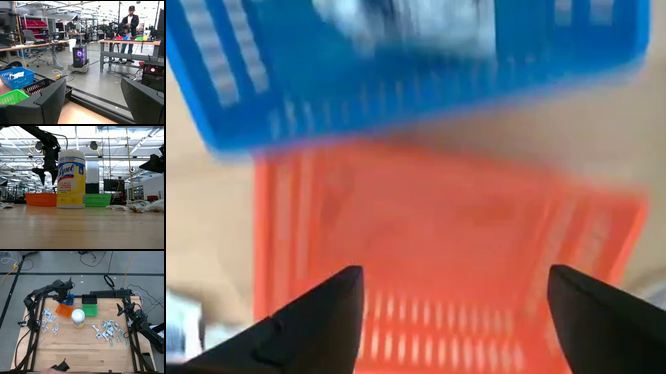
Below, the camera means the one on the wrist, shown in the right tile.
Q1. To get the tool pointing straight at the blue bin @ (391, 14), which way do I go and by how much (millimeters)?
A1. left by 21 mm / up by 74 mm

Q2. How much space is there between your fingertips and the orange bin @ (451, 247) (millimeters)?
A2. roughly 110 mm

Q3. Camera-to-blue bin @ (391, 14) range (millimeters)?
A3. roughly 160 mm

